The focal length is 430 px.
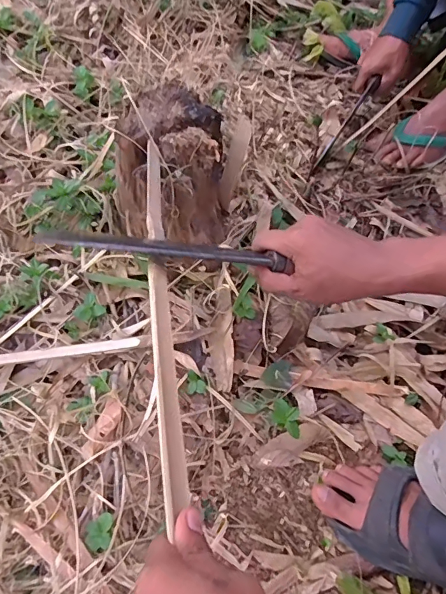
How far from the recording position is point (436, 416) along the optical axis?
1.974ft

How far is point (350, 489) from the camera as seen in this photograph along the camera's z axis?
21.48 inches

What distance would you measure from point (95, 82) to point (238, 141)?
0.50 meters

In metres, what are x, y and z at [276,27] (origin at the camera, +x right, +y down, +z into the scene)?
(0.122, -0.613, 0.987)

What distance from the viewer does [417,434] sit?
0.60 meters

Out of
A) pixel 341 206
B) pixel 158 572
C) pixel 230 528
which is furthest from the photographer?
pixel 341 206

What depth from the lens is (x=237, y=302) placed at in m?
0.63

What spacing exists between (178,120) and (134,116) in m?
0.05

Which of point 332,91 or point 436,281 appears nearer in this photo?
point 436,281

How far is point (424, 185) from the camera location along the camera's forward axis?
0.78m

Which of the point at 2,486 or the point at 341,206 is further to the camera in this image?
the point at 341,206

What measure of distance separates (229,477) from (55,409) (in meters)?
0.26

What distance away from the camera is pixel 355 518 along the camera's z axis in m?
0.52

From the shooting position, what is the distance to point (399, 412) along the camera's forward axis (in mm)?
615

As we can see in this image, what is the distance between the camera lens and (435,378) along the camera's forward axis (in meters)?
0.62

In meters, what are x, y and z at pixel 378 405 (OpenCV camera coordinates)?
(0.220, 0.154, 0.620)

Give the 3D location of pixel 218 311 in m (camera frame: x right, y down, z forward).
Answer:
(-0.006, 0.022, 0.638)

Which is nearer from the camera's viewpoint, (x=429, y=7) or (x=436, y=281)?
(x=436, y=281)

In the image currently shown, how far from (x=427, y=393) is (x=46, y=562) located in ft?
1.73

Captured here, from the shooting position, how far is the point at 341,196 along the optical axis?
0.76 metres

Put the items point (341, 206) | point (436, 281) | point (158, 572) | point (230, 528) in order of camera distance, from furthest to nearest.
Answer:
point (341, 206)
point (230, 528)
point (436, 281)
point (158, 572)

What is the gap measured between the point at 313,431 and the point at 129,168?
0.43 meters

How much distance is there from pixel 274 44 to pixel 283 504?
90.5cm
